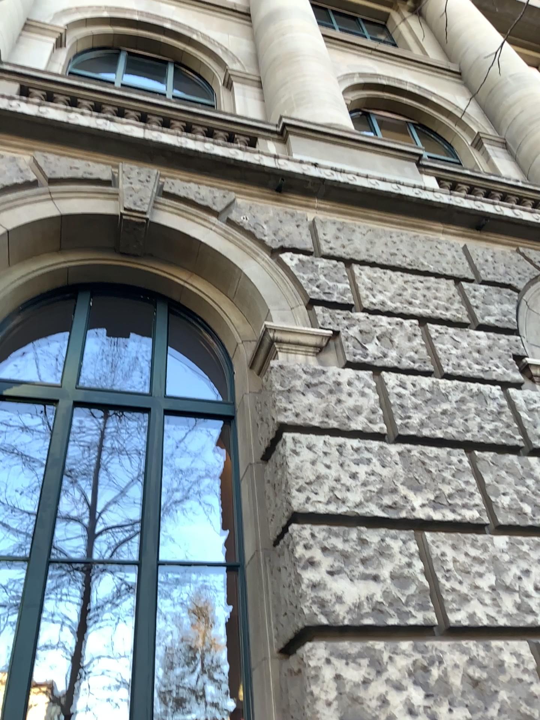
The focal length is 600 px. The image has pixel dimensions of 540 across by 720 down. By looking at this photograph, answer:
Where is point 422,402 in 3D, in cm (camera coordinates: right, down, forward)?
(91, 29, 355)

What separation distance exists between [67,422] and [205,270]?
1.44 m

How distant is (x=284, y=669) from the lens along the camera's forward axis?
104 inches

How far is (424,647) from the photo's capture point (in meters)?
2.58

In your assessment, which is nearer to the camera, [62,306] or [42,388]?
[42,388]

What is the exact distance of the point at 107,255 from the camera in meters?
4.06

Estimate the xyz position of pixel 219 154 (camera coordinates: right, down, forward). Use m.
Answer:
(-0.38, -1.53, 4.63)

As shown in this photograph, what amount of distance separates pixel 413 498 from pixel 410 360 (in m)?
1.02

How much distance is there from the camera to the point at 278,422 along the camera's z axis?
3201 millimetres

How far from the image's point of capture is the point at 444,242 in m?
4.87

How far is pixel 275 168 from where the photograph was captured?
4.71 meters

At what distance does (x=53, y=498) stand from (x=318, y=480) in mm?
1415

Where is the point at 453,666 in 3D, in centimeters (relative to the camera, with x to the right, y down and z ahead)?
(78, 133, 254)

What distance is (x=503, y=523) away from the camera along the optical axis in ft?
10.2

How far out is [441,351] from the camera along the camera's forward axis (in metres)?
3.92

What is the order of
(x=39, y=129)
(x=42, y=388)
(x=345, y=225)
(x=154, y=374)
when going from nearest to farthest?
1. (x=42, y=388)
2. (x=154, y=374)
3. (x=39, y=129)
4. (x=345, y=225)

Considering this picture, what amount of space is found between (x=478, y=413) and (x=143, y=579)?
2.12m

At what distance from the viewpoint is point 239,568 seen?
3301 millimetres

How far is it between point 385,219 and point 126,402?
8.37 ft

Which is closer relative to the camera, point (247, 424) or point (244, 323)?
point (247, 424)

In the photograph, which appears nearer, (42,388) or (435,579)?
(435,579)

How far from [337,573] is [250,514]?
808mm

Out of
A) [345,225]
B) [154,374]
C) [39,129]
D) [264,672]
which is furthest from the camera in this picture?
[345,225]
